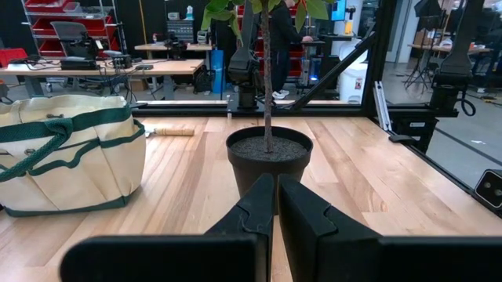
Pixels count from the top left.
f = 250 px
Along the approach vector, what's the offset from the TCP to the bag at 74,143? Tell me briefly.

7.9 in.

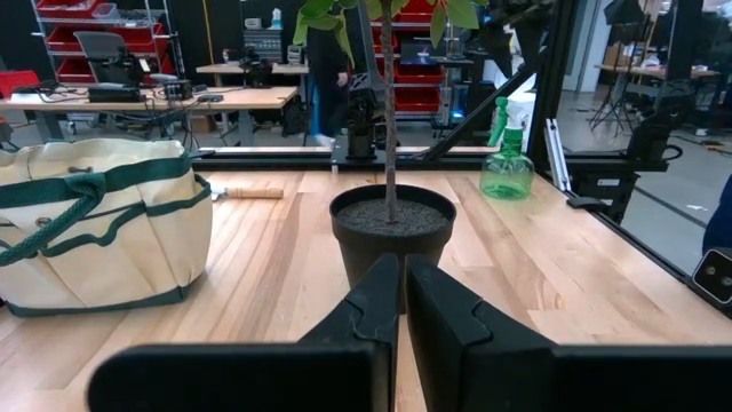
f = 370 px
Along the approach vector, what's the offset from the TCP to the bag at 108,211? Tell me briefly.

7.9 in.

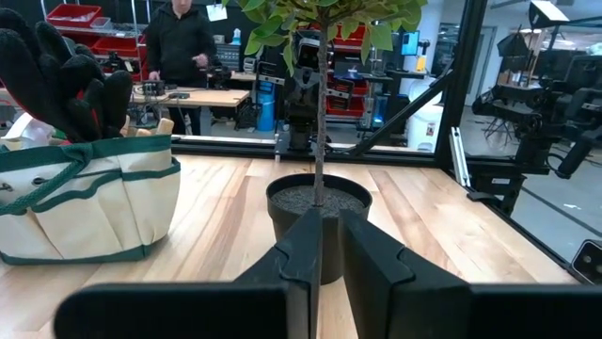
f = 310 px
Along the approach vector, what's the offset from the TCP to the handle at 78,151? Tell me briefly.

7.7 in.

